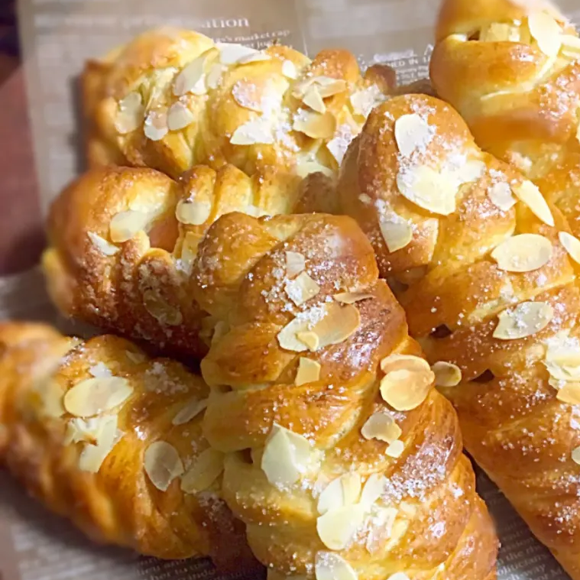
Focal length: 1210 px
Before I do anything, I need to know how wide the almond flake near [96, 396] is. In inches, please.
Roughly 0.3 in.
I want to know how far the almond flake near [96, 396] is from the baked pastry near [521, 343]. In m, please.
Roughly 0.100 m.
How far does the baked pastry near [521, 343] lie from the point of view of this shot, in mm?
Roughly 278 mm.
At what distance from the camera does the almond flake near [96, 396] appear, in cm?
Roughly 28.2 cm.
